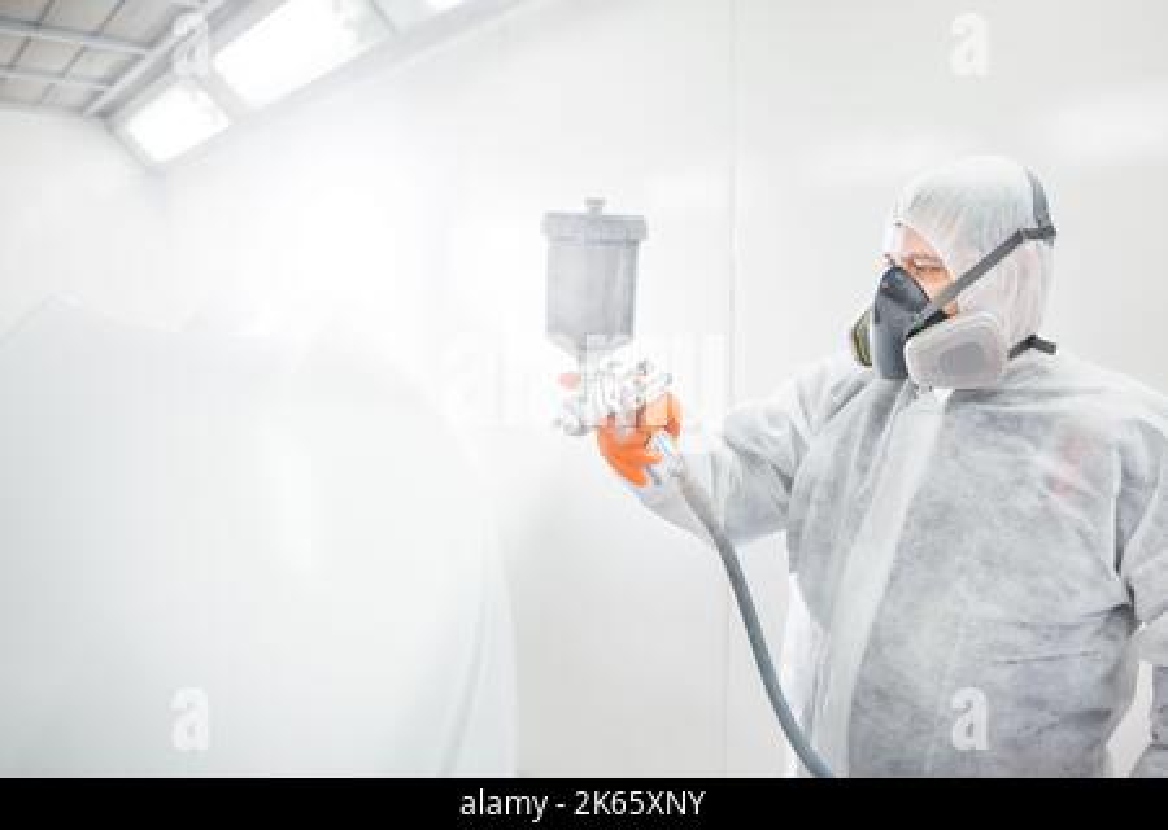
distance from camera to the orange rubber glove = 1.44 meters
the spray gun paint cup distance from lens = 1.48 meters
3D dist the air hose seen at (x=741, y=600) to the orange rubber glove seen at (x=637, y=439) = 0.22 meters
camera depth of the air hose seen at (x=741, y=600) = 1.48 meters
viewer distance to the respirator mask = 1.35 meters
3D distance between the respirator mask seen at (x=938, y=333) and the spray gun paint cup seen at (x=593, y=278) = 0.38 meters
the surface at (x=86, y=73) to the surface at (x=162, y=460) straight line = 0.44 meters
